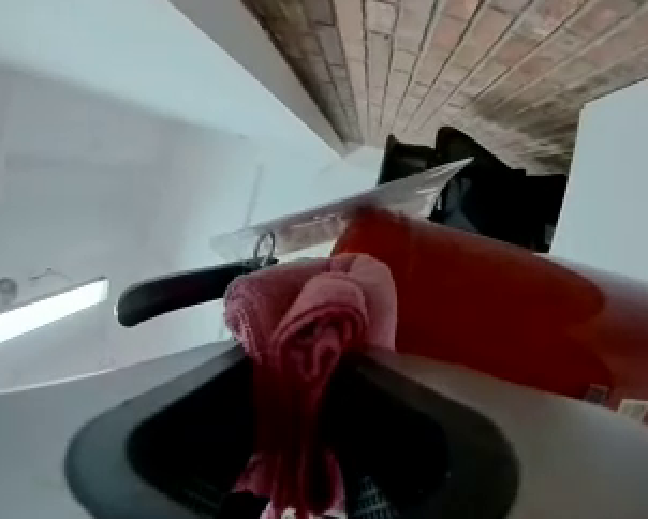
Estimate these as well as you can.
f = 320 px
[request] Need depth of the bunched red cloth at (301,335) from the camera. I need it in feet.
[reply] Depth: 0.3 feet.
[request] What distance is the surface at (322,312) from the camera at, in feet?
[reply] Approximately 0.3 feet.
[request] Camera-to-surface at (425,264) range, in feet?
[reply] 0.5 feet from the camera.
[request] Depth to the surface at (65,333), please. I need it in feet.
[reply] The camera is 7.7 feet from the surface at (65,333).
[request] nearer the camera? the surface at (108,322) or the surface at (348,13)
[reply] The surface at (348,13), it seems.
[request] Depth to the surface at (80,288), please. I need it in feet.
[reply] 6.9 feet or so.
